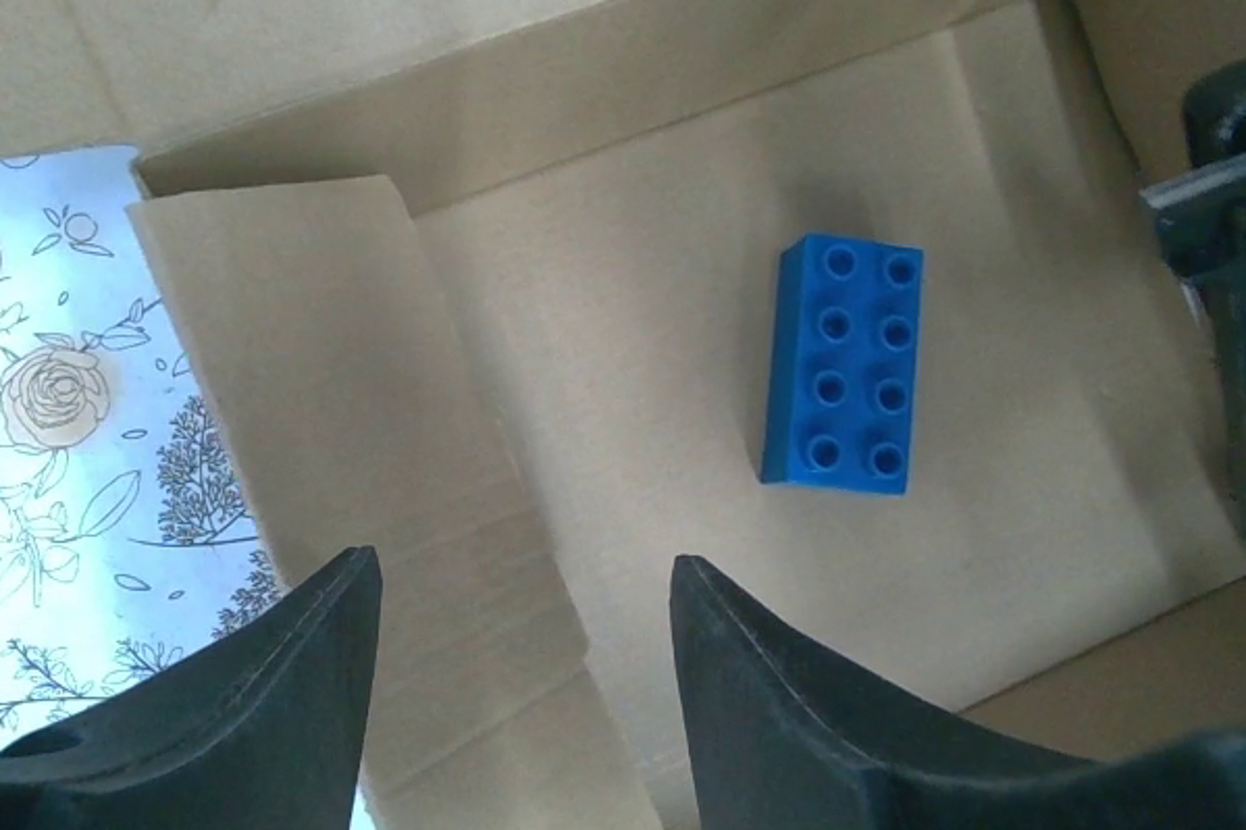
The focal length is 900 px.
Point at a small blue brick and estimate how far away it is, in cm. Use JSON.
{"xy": [847, 279], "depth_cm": 22.6}
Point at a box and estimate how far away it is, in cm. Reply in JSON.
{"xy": [498, 154], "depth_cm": 22.0}
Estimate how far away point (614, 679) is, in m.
0.23
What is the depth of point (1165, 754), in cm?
4.0
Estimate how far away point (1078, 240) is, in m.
0.26
